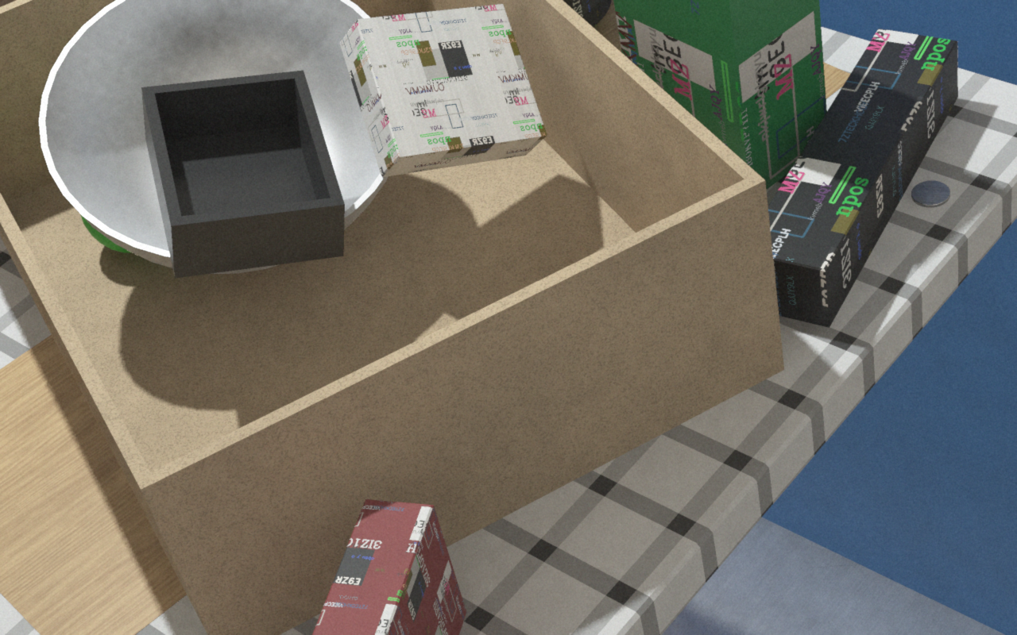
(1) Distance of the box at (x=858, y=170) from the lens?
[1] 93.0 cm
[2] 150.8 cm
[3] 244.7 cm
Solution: 1
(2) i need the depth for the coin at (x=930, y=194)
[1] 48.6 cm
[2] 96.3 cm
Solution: 2
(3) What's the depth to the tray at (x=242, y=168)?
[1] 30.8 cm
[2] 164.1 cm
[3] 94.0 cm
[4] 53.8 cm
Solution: 3
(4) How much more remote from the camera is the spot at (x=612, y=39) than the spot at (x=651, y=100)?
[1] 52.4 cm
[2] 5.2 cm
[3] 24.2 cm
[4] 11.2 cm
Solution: 3
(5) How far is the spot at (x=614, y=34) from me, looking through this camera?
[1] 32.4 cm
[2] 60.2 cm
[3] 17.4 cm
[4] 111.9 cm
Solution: 4
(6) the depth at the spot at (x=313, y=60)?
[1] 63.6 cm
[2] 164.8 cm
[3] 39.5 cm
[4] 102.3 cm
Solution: 4
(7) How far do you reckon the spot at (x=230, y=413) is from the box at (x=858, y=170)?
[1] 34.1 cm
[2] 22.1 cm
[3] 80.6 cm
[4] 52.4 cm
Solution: 1
